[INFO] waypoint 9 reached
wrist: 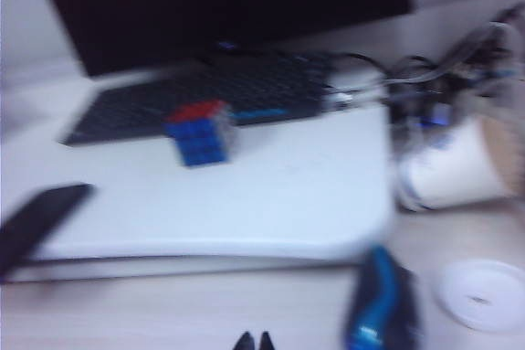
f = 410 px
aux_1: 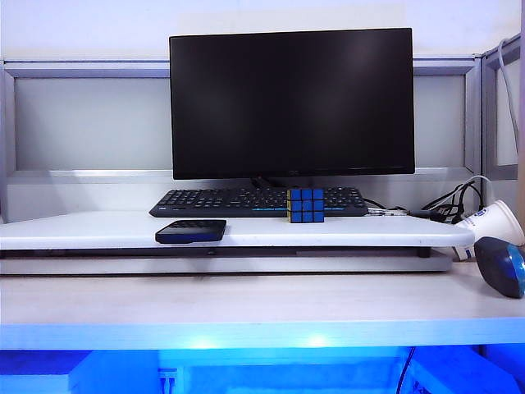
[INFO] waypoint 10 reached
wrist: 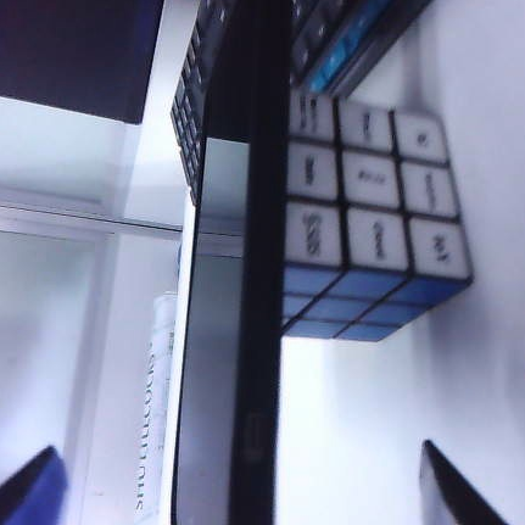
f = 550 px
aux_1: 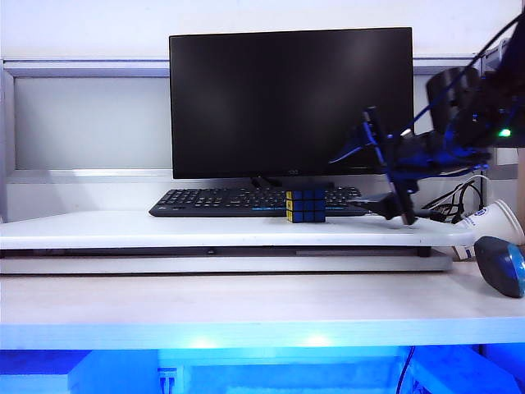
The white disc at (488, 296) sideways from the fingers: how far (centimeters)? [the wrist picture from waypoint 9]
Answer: 14.6 centimeters right
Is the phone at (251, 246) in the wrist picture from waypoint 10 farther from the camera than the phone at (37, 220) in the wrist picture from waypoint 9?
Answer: no
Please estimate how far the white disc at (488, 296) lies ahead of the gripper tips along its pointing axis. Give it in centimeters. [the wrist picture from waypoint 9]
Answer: approximately 15.5 centimeters
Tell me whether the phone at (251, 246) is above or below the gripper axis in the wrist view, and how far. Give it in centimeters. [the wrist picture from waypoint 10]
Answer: 2.0 centimeters up
